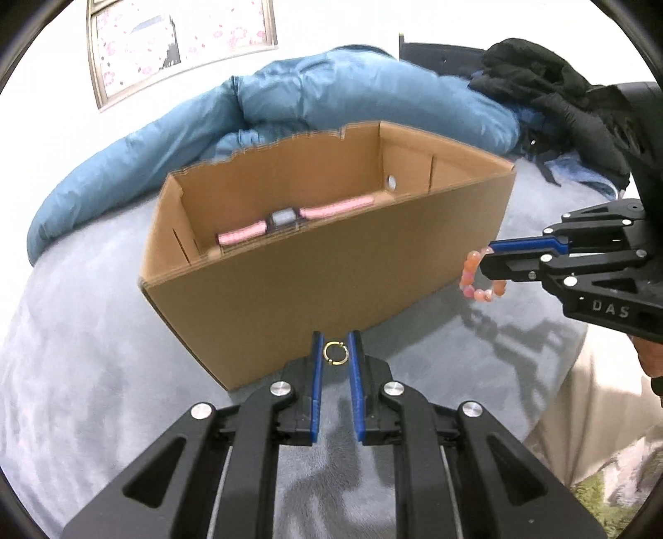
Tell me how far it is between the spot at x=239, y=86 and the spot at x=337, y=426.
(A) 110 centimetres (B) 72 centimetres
B
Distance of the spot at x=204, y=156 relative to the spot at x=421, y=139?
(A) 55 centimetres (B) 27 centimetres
A
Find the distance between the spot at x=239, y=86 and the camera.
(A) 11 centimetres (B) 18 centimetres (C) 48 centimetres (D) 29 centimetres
C
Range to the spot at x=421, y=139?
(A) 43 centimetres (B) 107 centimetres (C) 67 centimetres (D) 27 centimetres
D
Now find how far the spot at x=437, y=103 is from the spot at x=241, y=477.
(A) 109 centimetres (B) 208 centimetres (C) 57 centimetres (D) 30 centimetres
C
